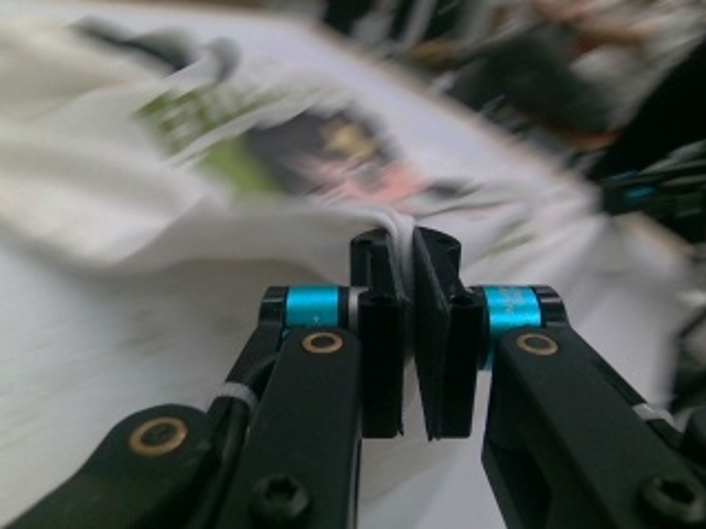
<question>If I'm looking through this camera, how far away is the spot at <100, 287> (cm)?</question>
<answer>19.2 centimetres</answer>
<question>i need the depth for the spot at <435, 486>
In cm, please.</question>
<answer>17.5 centimetres</answer>
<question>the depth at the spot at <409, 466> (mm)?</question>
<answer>178 millimetres</answer>
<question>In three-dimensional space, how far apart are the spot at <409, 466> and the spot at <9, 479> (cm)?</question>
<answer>12.5 centimetres</answer>
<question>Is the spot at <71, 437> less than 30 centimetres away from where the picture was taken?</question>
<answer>Yes</answer>
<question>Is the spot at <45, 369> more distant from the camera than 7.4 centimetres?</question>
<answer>Yes</answer>
